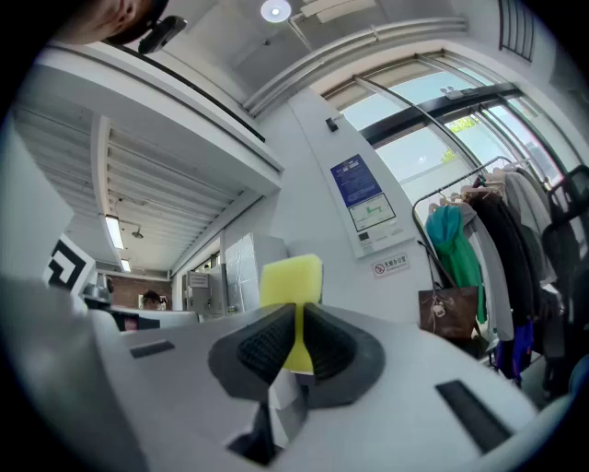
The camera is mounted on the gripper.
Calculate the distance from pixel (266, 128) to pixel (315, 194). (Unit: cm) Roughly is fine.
Looks like 212 cm.

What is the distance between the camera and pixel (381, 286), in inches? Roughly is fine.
I'd say 33 in.

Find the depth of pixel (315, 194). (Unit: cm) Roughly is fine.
132 cm from the camera.

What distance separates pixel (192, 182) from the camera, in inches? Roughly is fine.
58 in from the camera.

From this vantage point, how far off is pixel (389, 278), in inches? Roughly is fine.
Approximately 32 in.

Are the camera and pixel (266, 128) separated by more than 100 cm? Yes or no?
yes

